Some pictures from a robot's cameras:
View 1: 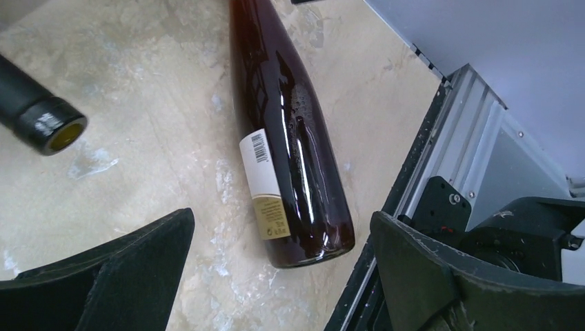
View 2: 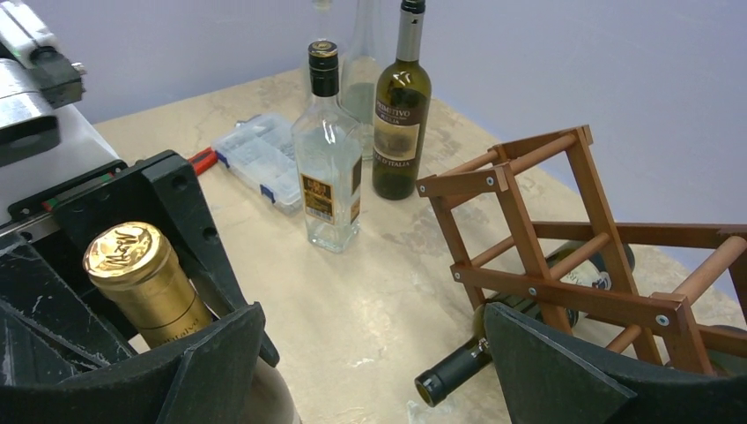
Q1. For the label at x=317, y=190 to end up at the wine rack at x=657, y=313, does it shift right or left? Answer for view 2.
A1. Right

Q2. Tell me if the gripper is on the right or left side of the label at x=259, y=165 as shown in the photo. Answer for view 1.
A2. Right

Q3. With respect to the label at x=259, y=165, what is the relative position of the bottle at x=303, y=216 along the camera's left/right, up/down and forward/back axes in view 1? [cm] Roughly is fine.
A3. 3 centimeters to the right, 4 centimeters down, 1 centimeter back

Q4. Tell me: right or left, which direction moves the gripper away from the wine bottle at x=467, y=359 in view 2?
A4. Left

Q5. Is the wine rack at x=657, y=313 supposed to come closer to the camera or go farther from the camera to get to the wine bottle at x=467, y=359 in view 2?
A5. Farther

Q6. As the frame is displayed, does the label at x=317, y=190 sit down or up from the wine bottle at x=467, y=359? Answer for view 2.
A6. Up

